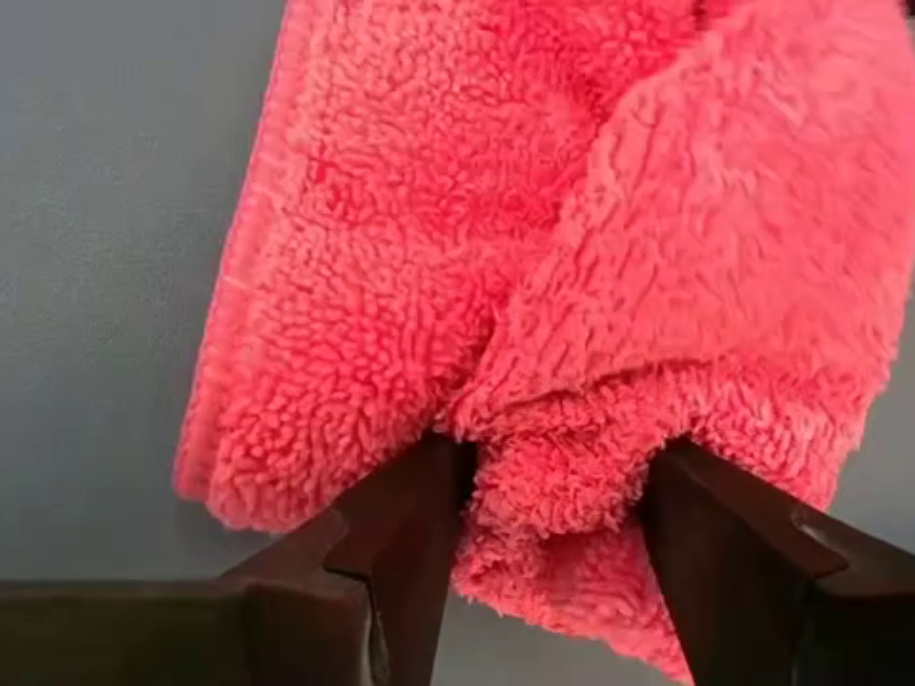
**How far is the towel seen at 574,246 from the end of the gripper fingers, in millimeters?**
40mm

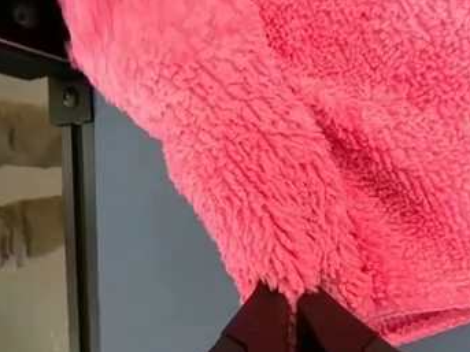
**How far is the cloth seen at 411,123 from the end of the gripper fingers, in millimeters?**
59mm

